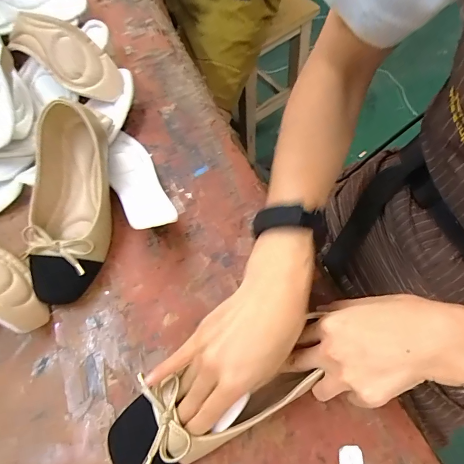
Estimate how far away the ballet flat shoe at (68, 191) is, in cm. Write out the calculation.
Edge pixels: (67, 101), (67, 304)
Physical size across the line of sight: about 23.3 cm
Size in pixels = 304 - 101 = 203 px
Focal length: about 350 px
Distance = focal length * physical size / size in pixels = 350 * 23.3 / 203 = 40.2 cm
